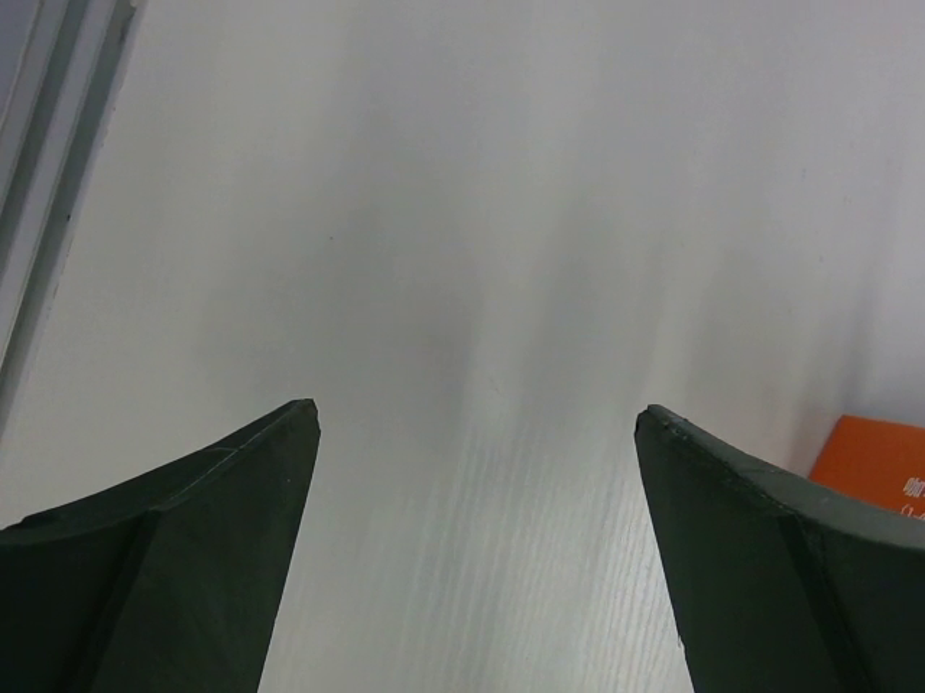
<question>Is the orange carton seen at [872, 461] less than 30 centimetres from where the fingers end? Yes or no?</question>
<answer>Yes.</answer>
